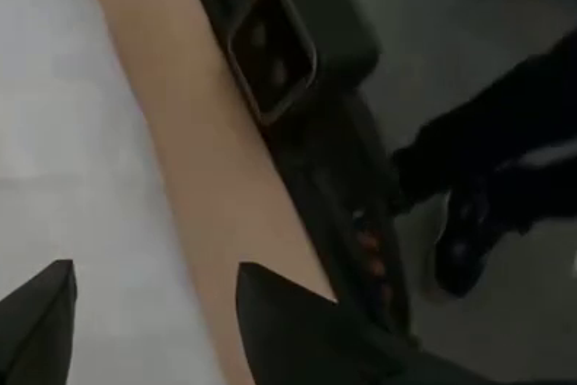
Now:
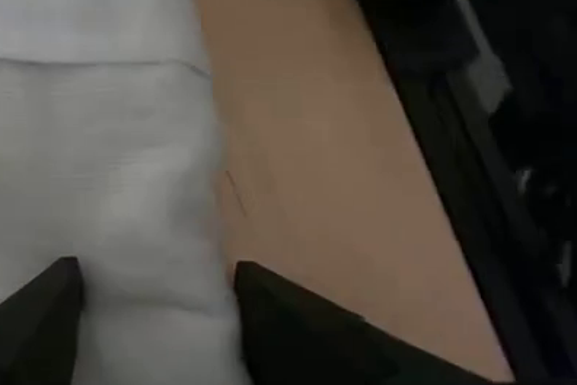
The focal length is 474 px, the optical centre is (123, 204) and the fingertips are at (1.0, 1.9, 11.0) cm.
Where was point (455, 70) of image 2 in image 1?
[314, 171]
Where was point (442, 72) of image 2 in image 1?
[310, 169]
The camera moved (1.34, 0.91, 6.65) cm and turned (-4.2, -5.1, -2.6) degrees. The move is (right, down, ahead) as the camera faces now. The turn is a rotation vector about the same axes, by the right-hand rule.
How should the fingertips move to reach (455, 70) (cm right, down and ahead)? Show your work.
Same point in image 1: (314, 171)
Lens distortion: small
Corrected for the turn = (314, 171) rotated by (4.2, 5.1, 2.6) degrees = (369, 144)
Disparity in x = 369 − 455 = -86 px
Pixels from centre = 369 − 123 = 246 px
Depth = (focal length × move right − pixels from centre × move ahead) ÷ disparity = (474 × 1.34 − 246 × 6.65) ÷ (-86) = (635.16 − 1635.9) ÷ (-86) = -1000.74 ÷ (-86) = 11.6 cm
Right of the camera ≈ 8.3 cm
Down from the camera ≈ -3.3 cm
Offset = (right, down, depth) − fingertips = (8.3, -3.3, 11.6) − (1.0, 1.9, 11.0) = (7.3, -5.2, 0.6) cm
Between the fingers? no
